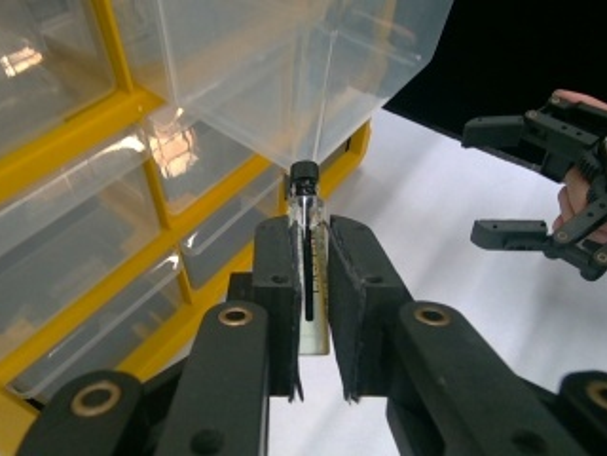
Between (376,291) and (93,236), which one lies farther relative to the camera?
(93,236)

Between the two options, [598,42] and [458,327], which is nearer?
[458,327]

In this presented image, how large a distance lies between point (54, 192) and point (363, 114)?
0.435 feet

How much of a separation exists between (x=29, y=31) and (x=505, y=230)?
267 millimetres

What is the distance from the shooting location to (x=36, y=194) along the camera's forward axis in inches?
6.24

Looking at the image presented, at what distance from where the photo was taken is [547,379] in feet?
1.099

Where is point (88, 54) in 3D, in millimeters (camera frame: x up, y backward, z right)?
(70, -158, -87)

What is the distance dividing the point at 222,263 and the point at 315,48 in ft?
0.814

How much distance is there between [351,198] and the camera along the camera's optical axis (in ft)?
1.456

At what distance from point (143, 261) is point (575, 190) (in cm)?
30.2

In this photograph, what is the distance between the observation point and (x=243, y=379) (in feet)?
0.189

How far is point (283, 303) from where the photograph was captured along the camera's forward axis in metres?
0.078

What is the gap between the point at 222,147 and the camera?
0.873ft

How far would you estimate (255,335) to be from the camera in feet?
0.220

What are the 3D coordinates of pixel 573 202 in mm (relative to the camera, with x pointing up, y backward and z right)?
(18, -311, 193)

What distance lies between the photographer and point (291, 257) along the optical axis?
88mm

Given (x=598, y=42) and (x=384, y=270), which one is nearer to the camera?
(x=384, y=270)
